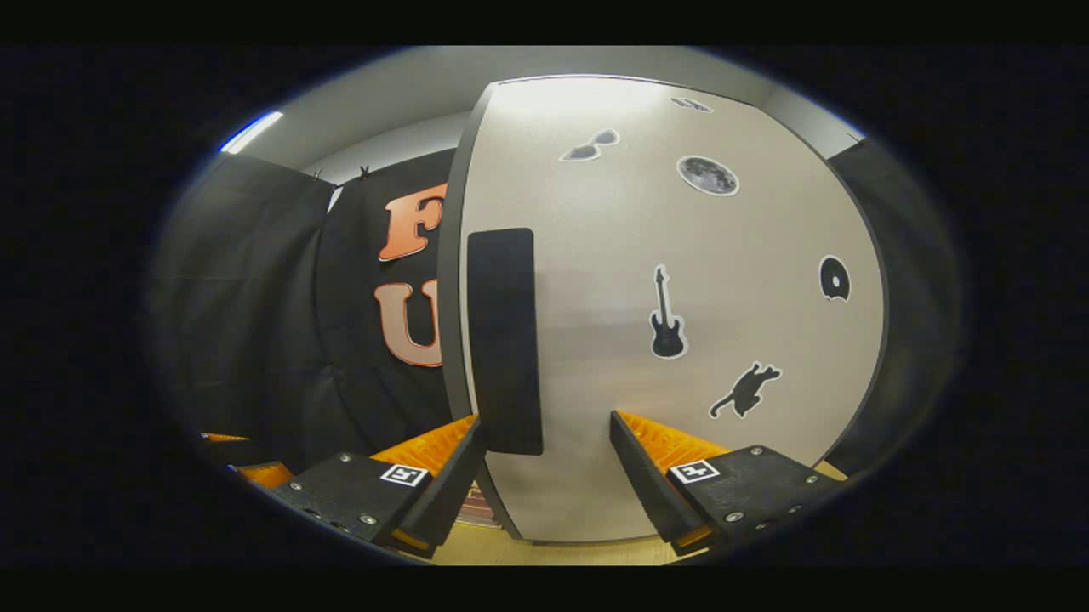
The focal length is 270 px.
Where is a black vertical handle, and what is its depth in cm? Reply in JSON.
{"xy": [504, 340], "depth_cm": 12.7}
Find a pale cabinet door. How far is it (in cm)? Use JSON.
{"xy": [680, 340], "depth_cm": 14.1}
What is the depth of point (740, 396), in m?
0.13
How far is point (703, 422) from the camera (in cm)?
13.6
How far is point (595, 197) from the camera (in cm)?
15.1
